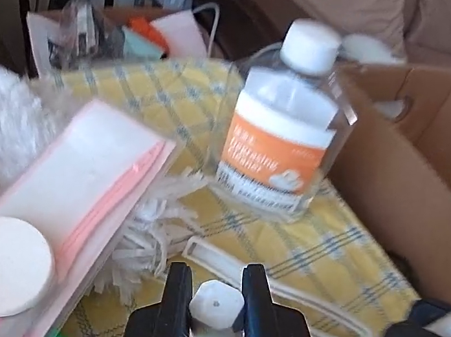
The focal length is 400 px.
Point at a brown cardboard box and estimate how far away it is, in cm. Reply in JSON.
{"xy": [403, 172], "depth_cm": 28.6}
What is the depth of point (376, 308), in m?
0.24
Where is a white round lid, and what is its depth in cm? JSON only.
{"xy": [0, 265], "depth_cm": 15.3}
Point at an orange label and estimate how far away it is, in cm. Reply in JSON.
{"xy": [284, 166], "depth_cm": 23.6}
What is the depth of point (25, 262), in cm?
15.7
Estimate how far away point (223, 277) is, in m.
0.23
